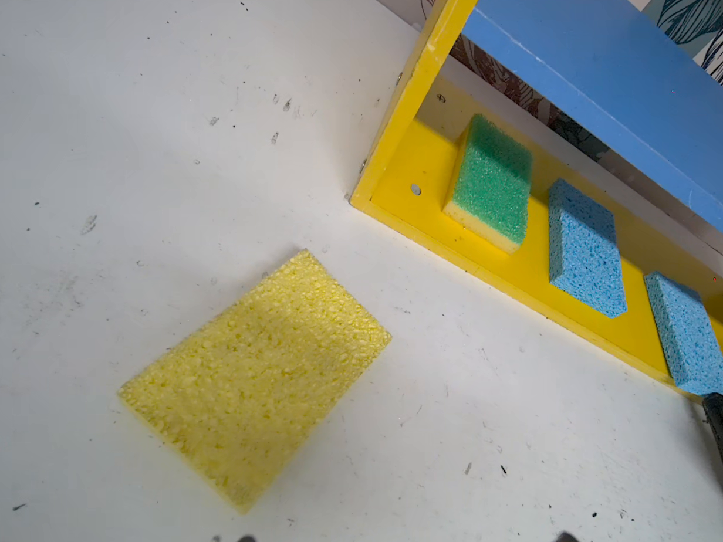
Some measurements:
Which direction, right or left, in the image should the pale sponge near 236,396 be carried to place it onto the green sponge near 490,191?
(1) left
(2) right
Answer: (2)
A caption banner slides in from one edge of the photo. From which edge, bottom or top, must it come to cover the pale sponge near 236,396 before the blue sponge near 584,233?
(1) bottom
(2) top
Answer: (1)
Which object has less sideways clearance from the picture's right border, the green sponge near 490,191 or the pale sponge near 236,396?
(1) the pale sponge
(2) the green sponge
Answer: (2)
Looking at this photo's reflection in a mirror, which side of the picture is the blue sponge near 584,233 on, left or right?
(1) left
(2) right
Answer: (1)
